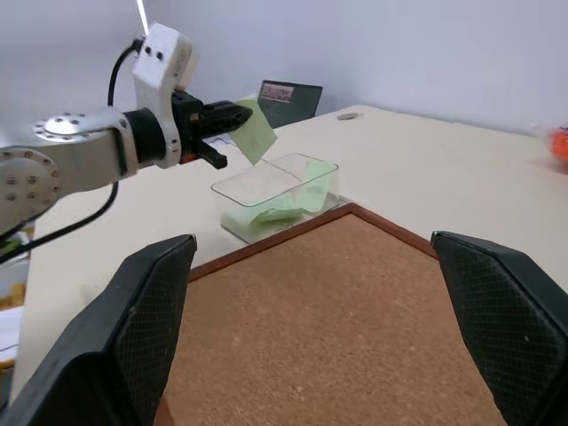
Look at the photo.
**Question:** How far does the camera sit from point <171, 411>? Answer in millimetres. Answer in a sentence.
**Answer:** Measured from the camera, point <171, 411> is 226 millimetres away.

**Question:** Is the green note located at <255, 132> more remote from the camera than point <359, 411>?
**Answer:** yes

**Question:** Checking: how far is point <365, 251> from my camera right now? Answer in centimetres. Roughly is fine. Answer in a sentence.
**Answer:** From where the picture was taken, point <365, 251> is about 36 centimetres away.

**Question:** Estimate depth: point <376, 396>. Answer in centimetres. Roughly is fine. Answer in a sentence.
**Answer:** The camera sees point <376, 396> at a depth of 22 centimetres.

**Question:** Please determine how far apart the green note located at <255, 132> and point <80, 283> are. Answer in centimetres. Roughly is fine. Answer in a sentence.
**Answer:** Measured in 3D, the distance from the green note located at <255, 132> to point <80, 283> is 25 centimetres.

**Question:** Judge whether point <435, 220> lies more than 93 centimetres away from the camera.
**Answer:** no

